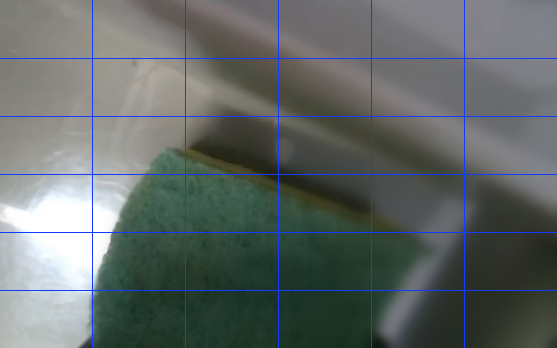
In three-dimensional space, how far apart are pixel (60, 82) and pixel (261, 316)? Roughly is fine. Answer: Roughly 8 cm
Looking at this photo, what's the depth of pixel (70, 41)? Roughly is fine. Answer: Roughly 7 cm
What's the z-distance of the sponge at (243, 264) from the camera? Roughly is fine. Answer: Roughly 7 cm
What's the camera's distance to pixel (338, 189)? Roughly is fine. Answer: Roughly 9 cm
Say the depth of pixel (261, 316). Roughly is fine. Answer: Roughly 7 cm
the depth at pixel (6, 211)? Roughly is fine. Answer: Roughly 8 cm
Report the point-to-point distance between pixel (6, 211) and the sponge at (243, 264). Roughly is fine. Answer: Roughly 7 cm
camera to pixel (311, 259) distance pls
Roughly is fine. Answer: Roughly 7 cm
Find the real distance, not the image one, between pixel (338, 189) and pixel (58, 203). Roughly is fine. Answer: Roughly 8 cm
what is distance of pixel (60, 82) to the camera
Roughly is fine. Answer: Roughly 7 cm
